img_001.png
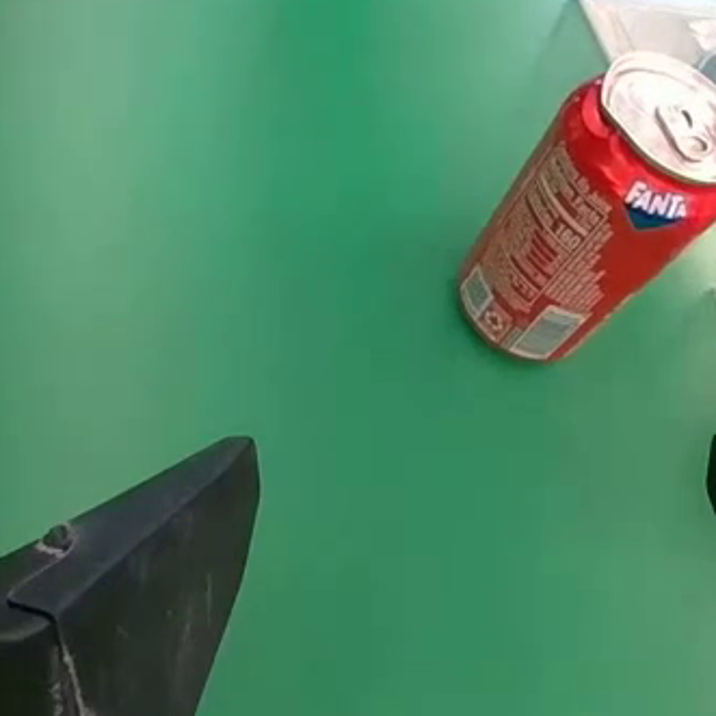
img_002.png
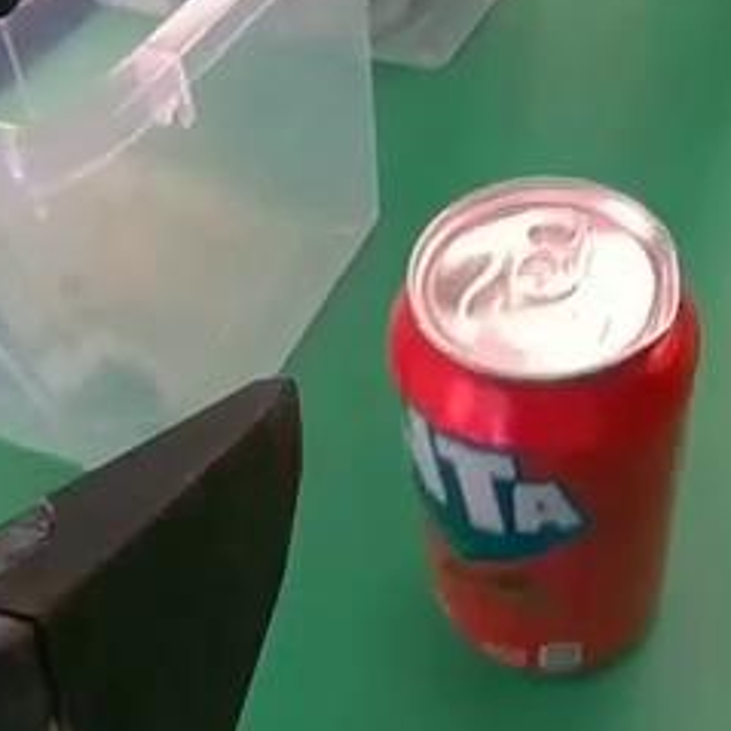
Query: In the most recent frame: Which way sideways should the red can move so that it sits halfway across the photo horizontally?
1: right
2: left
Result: 2
